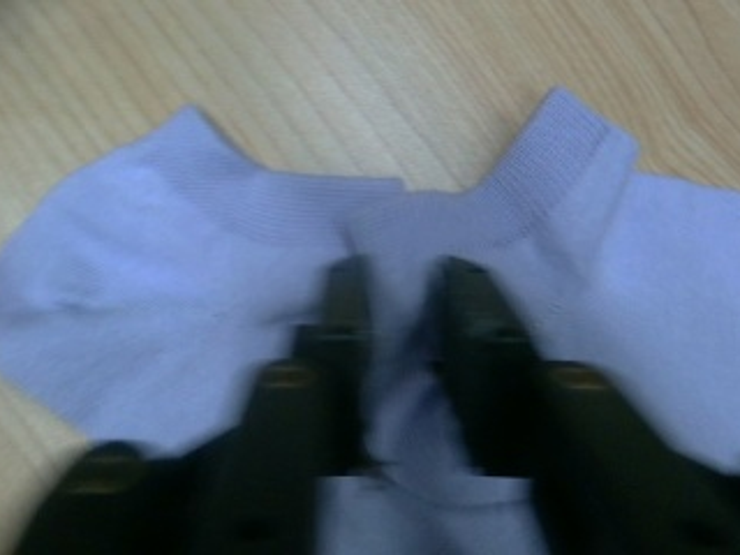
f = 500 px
Q1. Find the distance between the spot at pixel [424, 139] and the camera. [centimetres] Digits only.
A1. 13.4

Q2. Find the distance between the spot at pixel [304, 116] and the camera. [centimetres] Digits only.
A2. 13.1

Q3. Find the distance between the spot at pixel [426, 419] and the camera. [centimetres] Digits only.
A3. 10.1

Q4. Find the distance between the spot at pixel [465, 79] and the camera. [centimetres] Digits only.
A4. 13.9

Q5. Find the distance between the spot at pixel [112, 119] and the camera. [centimetres] Digits only.
A5. 12.5

Q6. Find the distance between the spot at pixel [711, 165] and the camera. [centimetres] Digits only.
A6. 14.2

Q7. what depth is the spot at pixel [385, 70] at
[centimetres] Digits only.
A7. 13.7

Q8. What's the spatial distance between the spot at pixel [465, 79] and the spot at pixel [112, 119] (centimetres)? Digits only.
A8. 9.4

